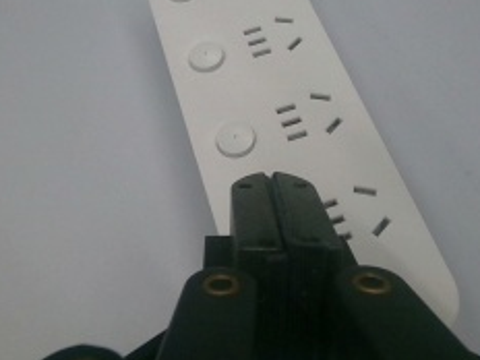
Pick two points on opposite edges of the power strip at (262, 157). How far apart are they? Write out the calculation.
Physical size ≈ 6.7 cm
Edges: (205, 187), (363, 106)
Size in the image = sqrt((363 - 205)^2 + (187 - 106)^2) = 178 px
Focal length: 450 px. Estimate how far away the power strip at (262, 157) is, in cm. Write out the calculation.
Distance from the camera = focal length * physical size / size in the image = 450 * 6.7 / 178 = 16.9 cm
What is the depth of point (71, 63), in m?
0.24
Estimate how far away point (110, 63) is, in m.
0.23
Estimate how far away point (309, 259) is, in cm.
7.6
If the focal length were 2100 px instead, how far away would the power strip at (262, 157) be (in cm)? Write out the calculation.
Distance from the camera = focal length * physical size / size in the image = 2100 * 6.7 / 178 = 79.0 cm
